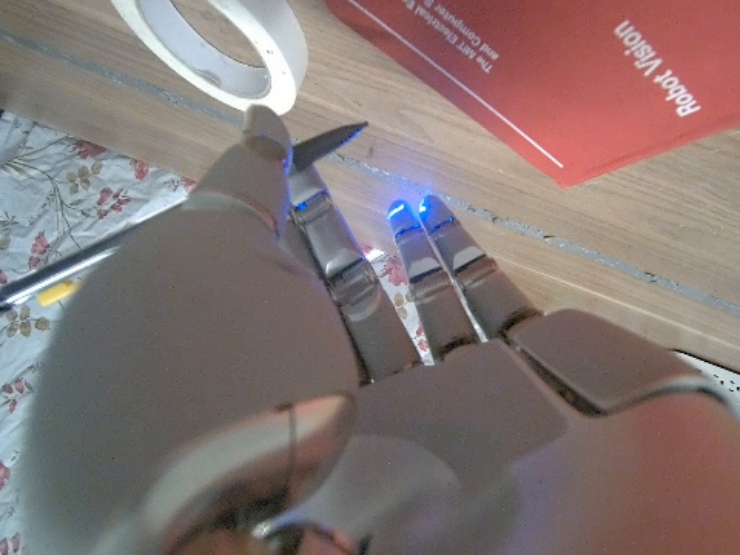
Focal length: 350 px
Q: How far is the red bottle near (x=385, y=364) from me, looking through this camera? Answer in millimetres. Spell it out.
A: not in this picture
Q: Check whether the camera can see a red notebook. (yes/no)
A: yes
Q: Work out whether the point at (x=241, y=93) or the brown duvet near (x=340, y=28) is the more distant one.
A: not in frame
